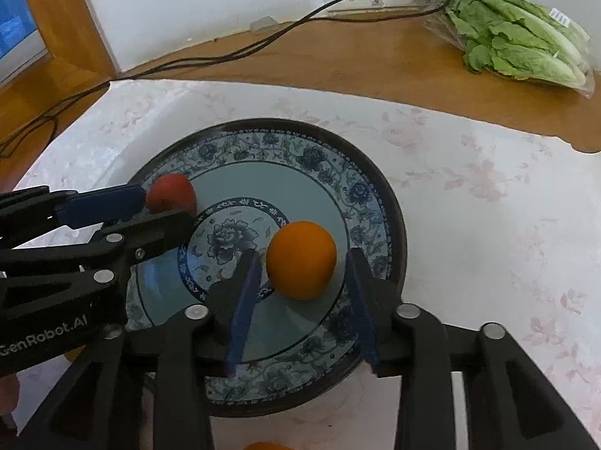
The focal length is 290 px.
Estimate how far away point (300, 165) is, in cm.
18.3
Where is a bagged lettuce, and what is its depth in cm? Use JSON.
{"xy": [506, 34], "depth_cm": 23.3}
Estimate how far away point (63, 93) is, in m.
0.339
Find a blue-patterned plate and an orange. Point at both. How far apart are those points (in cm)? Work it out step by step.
Blue-patterned plate: at (260, 176), depth ≈ 18.3 cm
Orange: at (302, 251), depth ≈ 11.6 cm
Difference in the image plane ≈ 4.1 cm
Depth difference = 18.3 − 11.6 = 6.7 cm
Total distance = √(difference in the image plane² + depth difference²) = √(4.1² + 6.7²) = 7.9 cm
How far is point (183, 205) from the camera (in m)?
0.150
